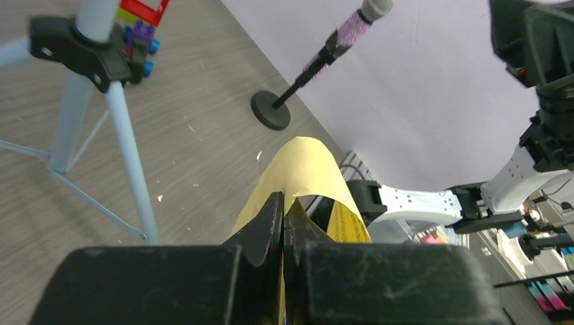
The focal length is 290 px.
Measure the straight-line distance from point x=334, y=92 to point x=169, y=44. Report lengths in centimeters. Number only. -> 43.4
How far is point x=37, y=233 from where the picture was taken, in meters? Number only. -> 0.326
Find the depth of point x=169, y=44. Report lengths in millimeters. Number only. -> 600
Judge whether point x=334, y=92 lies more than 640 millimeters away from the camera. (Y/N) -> Y
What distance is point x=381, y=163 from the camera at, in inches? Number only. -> 33.5
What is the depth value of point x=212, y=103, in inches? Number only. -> 23.5
